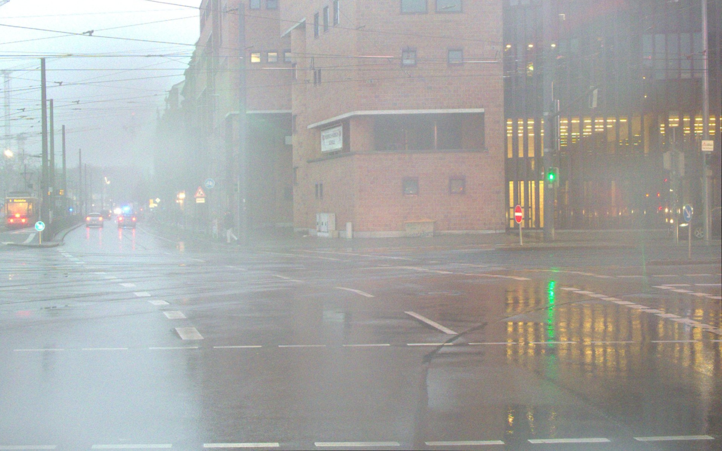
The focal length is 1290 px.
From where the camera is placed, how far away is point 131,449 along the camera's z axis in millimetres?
7932

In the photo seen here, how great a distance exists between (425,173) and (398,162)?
1496mm

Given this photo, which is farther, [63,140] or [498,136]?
[498,136]

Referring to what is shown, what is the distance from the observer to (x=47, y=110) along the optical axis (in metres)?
56.9

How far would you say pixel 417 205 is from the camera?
66.7m

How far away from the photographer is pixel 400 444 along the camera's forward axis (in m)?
8.26

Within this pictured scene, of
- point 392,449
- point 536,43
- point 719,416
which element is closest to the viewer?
point 392,449

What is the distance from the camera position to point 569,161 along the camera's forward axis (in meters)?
65.2

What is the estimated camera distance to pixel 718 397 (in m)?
41.7

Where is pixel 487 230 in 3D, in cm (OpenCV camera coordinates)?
(668, 50, 6645)

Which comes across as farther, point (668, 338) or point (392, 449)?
point (668, 338)

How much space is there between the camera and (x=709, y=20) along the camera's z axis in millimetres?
41568

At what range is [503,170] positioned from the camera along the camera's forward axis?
2612 inches

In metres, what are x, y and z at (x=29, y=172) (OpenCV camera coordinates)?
(-14.51, -2.13, 56.86)

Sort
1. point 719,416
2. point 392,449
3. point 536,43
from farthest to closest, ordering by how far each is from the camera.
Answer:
point 536,43 → point 719,416 → point 392,449

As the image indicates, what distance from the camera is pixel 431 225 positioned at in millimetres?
65165

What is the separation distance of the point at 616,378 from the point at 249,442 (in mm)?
35321

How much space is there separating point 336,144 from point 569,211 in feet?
50.7

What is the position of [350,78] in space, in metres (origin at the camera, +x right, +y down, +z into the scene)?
(-0.46, -7.75, 70.41)

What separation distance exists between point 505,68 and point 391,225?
392 inches

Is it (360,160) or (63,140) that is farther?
(360,160)

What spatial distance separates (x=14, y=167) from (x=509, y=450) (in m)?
51.5

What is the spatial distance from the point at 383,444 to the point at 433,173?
58.7 m
